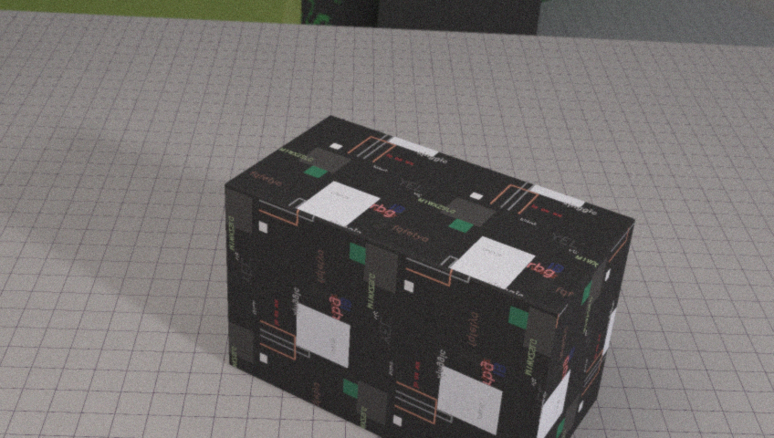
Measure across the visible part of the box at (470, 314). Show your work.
Real span ≈ 14.4 cm
Edge pixels: (225, 231), (604, 360)
Span in the image = sqrt((604 - 225)^2 + (360 - 231)^2) = 400 px
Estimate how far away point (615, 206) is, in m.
0.537
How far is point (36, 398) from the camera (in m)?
0.399
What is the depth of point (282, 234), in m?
0.372
